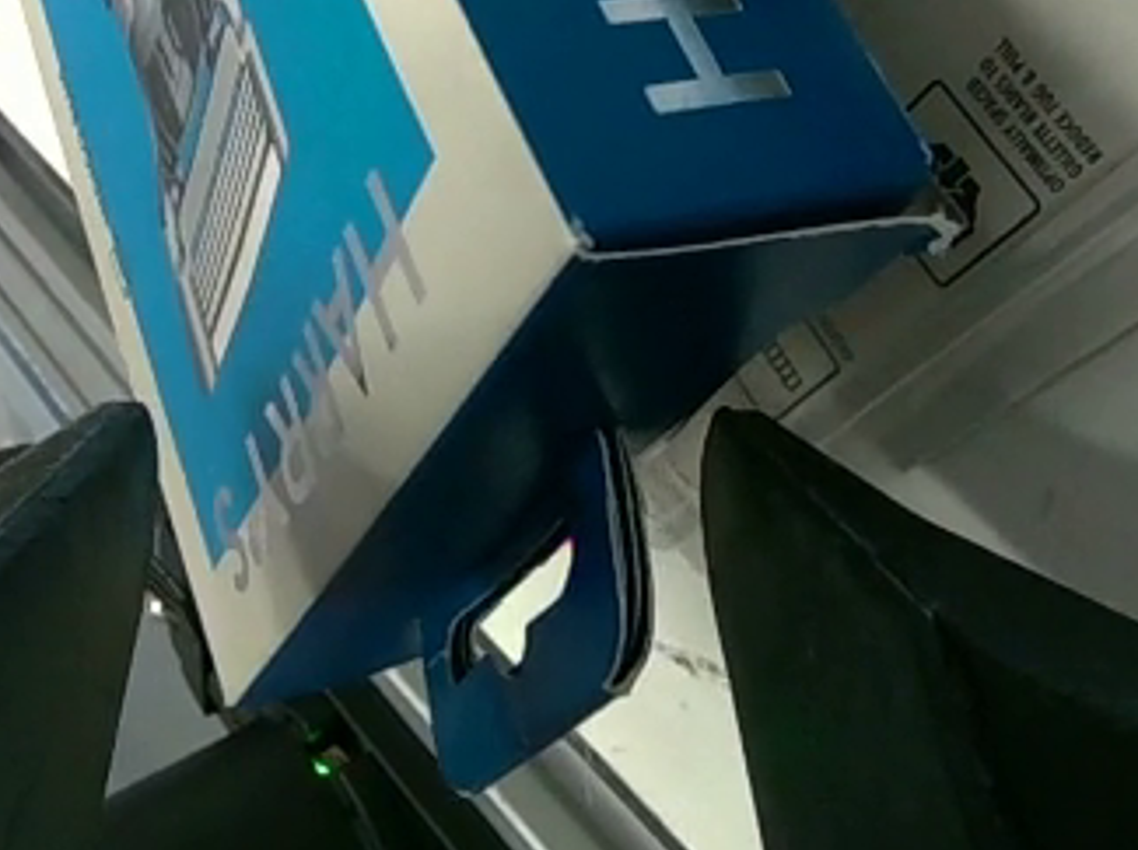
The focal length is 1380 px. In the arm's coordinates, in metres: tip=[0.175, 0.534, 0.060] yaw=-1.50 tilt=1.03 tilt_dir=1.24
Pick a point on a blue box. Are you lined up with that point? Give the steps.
Blue box: pixel (369, 1)
Where the gripper would land if it went straight down: (717, 295)
Gap right in the picture ≈ 0.013 m (measured in the arm's xy plane; from this camera angle, the point appears left of the landing spot)
Gap up in the picture ≈ 0.053 m
Picture right, in the arm's axes = (cos(yaw), sin(yaw)) = (cos(-1.50), sin(-1.50)) = (0.071, -0.997)
Picture up, in the arm's axes = (-sin(yaw), cos(yaw)) = (0.997, 0.071)
Move = gap right * picture right + gap up * picture up = 0.013 * (0.071, -0.997) + 0.053 * (0.997, 0.071) = (0.054, -0.009) m
Goal = tip + move = (0.175, 0.534) + (0.054, -0.009) = (0.229, 0.525) m
Length of the move = sqrt(0.054^2 + (-0.009)^2) = 0.055 m
Lined up (within 0.02 m)? 0.055 >= 0.02, so no
